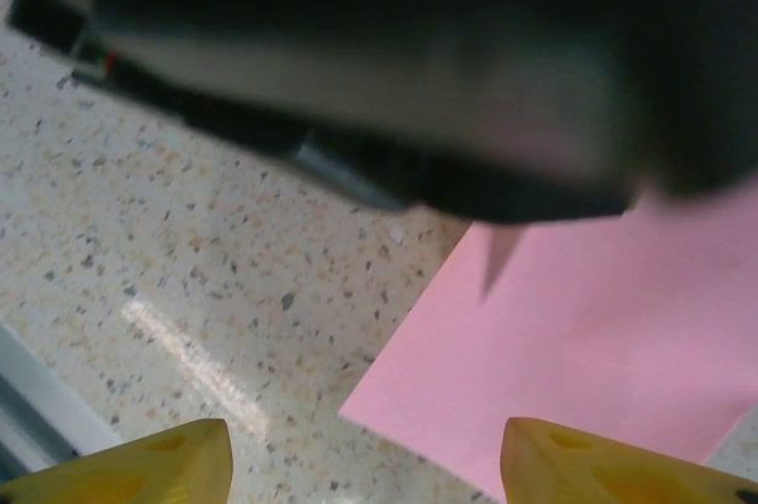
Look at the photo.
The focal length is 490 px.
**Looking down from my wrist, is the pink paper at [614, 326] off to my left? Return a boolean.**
false

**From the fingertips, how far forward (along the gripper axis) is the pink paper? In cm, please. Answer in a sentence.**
Projected onto the approach axis, the distance from the fingertips to the pink paper comes to 4.2 cm.

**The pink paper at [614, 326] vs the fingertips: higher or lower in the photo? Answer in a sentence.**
In the photo, the pink paper at [614, 326] appears higher than the fingertips.

